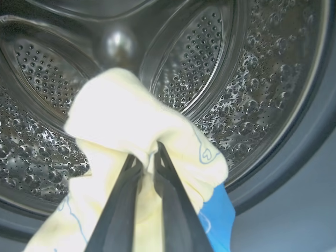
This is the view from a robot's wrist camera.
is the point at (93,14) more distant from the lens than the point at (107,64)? No
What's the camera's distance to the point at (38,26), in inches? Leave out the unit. 11.1
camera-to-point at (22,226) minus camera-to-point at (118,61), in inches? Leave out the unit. -7.4
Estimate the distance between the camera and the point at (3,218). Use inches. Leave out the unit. 5.8
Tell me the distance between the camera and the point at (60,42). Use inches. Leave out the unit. 12.1
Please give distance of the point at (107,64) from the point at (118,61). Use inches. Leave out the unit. 0.9
